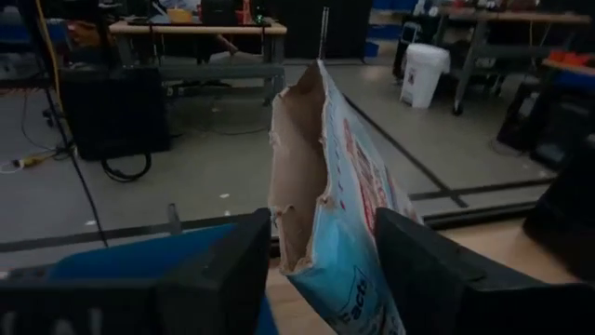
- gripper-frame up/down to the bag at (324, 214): 0.5 in up
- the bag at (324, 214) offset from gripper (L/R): 0.1 in to the left
